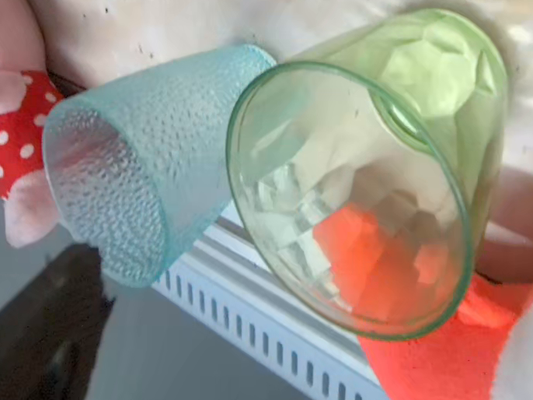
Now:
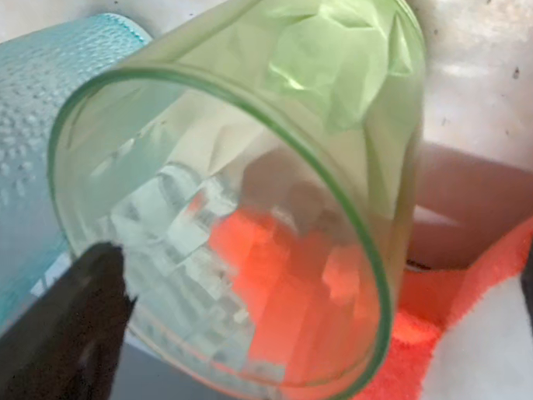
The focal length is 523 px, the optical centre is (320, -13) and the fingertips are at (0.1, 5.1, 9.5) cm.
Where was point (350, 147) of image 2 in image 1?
[441, 131]
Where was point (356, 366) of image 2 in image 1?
[437, 311]
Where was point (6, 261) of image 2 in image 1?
[182, 214]
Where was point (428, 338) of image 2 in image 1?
[505, 322]
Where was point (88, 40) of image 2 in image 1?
[236, 61]
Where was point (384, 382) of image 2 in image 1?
[463, 358]
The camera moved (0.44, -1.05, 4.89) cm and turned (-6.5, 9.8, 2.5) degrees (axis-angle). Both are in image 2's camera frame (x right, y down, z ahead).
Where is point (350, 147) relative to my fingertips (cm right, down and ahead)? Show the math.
Same point in image 1: (441, 131)
Lens distortion: small
Corrected for the turn = (441, 131) rotated by (6.5, -9.8, -2.5) degrees = (352, 63)
Disparity in y = 63 - 147 = -84 px
Pixels from centre = 63 - (-13) = 76 px
Depth = (focal length * move down - pixels from centre * move ahead) / disparity = (523 * (-1.05) - 76 * 4.89) / (-84) = (-549.15 - 371.64) / (-84) = -920.79 / (-84) = 11.0 cm
Right of the camera ~ 0.6 cm
Down from the camera ~ 3.1 cm
Offset = (right, down, depth) - fingertips = (0.6, 3.1, 11.0) - (0.1, 5.1, 9.5) = (0.5, -2.0, 1.5) cm
If I closed now, would that point be between the fingertips? no
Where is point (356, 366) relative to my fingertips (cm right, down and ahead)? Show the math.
Same point in image 1: (437, 311)
Lens distortion: small
Corrected for the turn = (437, 311) rotated by (6.5, -9.8, -2.5) degrees = (353, 224)
Disparity in y = 224 - 366 = -142 px
Pixels from centre = 224 - (-13) = 237 px
Depth = (focal length * move down - pixels from centre * move ahead) / disparity = (523 * (-1.05) - 237 * 4.89) / (-142) = (-549.15 - 1158.93) / (-142) = -1708.08 / (-142) = 12.0 cm
Right of the camera ~ 0.8 cm
Down from the camera ~ 8.1 cm
Offset = (right, down, depth) - fingertips = (0.8, 8.1, 12.0) - (0.1, 5.1, 9.5) = (0.7, 3.0, 2.5) cm
If I closed now, would that point be between the fingertips? no
